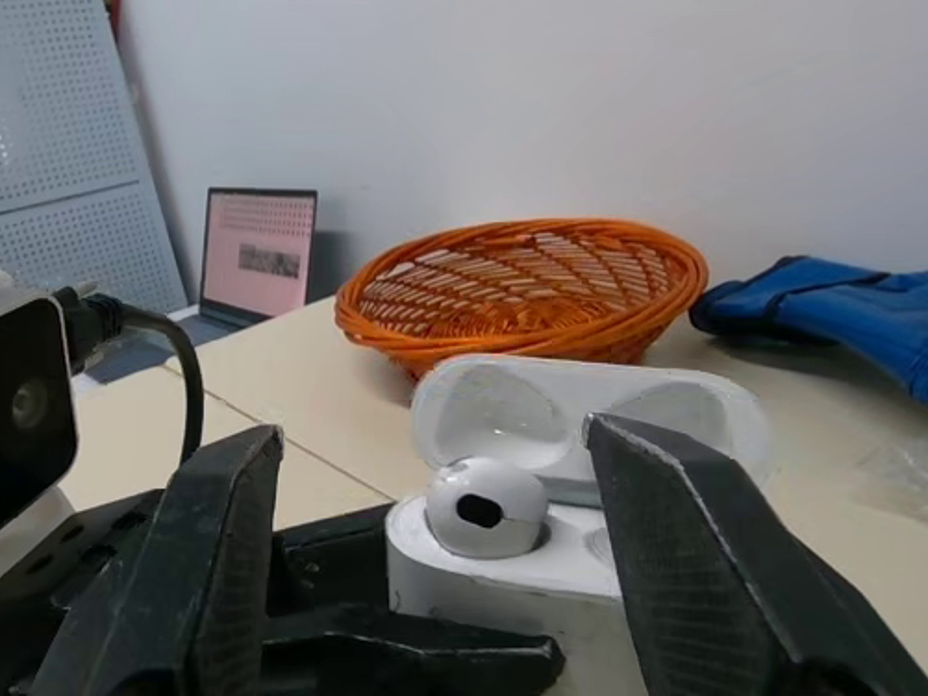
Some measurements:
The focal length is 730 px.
> Judging by the image, how wide do you think the earbud is? I need it in millimetres.
18 mm
> Tell me the distance from the viewpoint to the earbud. I need it in millimetres.
110 mm
